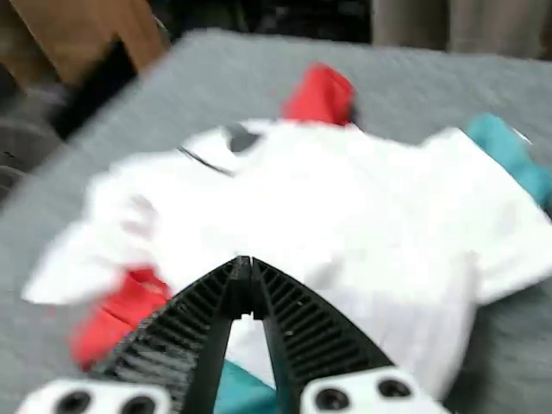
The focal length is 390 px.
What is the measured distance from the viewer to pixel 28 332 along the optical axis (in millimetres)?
311

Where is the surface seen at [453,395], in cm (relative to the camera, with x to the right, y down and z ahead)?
(9.7, 10.1, 20.5)

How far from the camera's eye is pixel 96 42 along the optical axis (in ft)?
4.030

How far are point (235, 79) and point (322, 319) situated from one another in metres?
0.401

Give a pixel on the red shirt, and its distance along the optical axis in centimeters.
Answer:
[319,90], 34.6 centimeters

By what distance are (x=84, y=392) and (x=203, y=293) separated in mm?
43

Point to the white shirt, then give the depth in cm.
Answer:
(345,207), 26.4 cm

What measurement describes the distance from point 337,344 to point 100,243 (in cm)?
29.0

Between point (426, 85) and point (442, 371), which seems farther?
point (426, 85)

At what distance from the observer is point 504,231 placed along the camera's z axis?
8.74 inches

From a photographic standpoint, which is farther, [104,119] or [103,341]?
[104,119]

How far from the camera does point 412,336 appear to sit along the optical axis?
0.658 feet

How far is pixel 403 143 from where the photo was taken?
32.4 centimetres

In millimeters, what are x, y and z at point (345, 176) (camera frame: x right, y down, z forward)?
(56, -18, 280)

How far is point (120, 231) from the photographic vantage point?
333 millimetres

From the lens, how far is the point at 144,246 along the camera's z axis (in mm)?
320

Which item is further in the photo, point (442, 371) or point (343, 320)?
point (442, 371)

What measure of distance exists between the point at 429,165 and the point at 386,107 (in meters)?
0.105

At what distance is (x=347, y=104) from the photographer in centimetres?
35.6

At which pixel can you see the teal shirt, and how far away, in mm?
(509, 151), 269 mm
